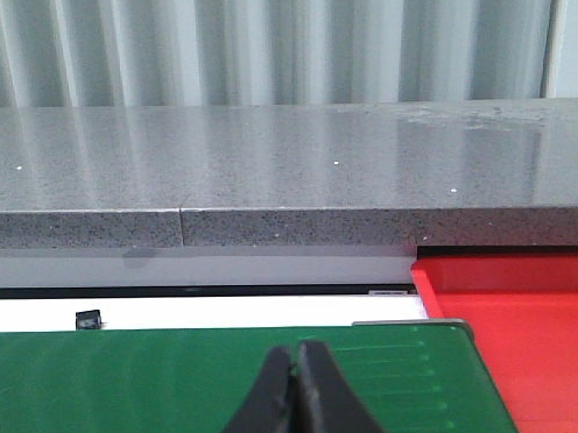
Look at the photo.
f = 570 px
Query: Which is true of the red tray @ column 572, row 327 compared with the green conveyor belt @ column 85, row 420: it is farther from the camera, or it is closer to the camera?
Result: farther
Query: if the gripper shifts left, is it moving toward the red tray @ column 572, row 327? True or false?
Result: false
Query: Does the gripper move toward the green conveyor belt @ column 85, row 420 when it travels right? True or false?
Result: false
